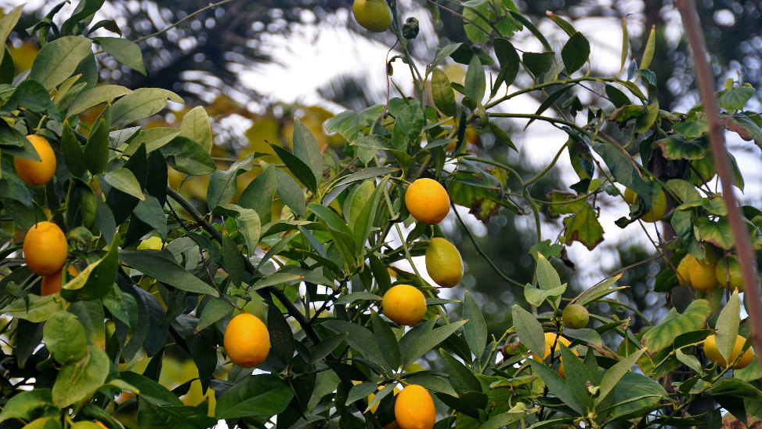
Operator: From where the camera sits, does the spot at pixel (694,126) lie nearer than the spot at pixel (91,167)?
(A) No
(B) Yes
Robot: (A)
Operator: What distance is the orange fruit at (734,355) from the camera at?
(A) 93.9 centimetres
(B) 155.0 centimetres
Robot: (A)
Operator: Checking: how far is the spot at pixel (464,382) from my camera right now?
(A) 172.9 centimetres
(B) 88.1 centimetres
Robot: (B)
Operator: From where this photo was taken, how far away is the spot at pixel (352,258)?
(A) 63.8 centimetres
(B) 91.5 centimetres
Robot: (B)
